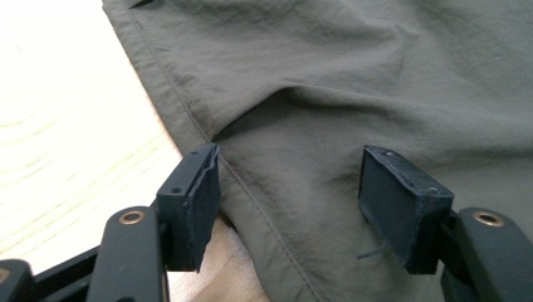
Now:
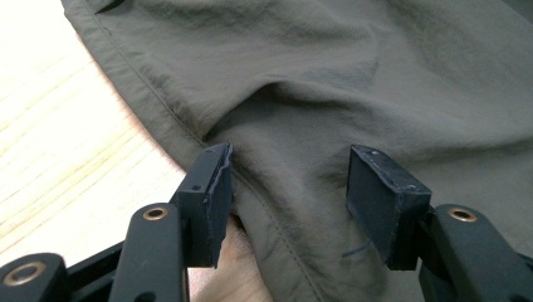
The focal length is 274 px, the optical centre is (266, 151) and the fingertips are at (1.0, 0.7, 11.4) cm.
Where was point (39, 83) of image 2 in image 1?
[84, 75]
